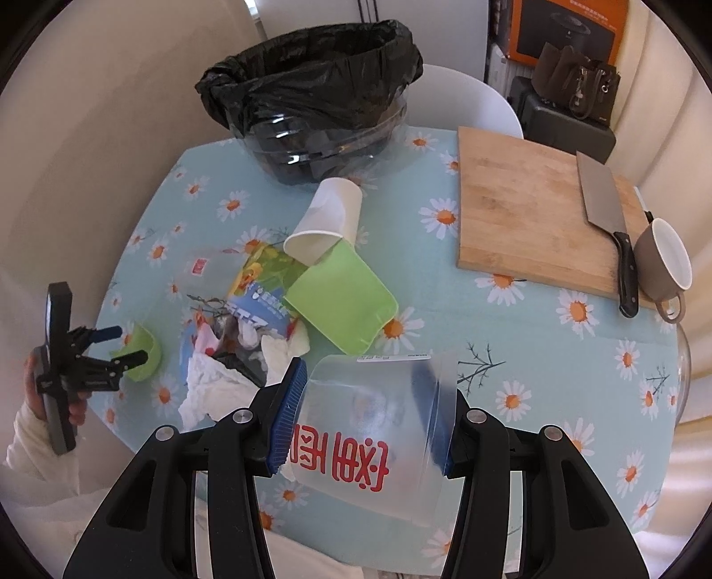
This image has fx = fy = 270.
Which lies at the greater depth: the spot at pixel <352, 348> or the spot at pixel <260, 407>? Answer in JSON.
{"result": "spot at pixel <352, 348>"}

Which lies at the greater depth: the spot at pixel <375, 393> or the spot at pixel <536, 240>? Answer in JSON.
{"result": "spot at pixel <536, 240>"}

Which lies at the greater depth: the spot at pixel <346, 495> or the spot at pixel <365, 188>? Answer in JSON.
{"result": "spot at pixel <365, 188>"}

Measure the straight-line distance from the spot at pixel <536, 240> to the spot at pixel <346, 495>. I need it in cm. Roughly is fine. Answer in JSON.
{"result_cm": 30}

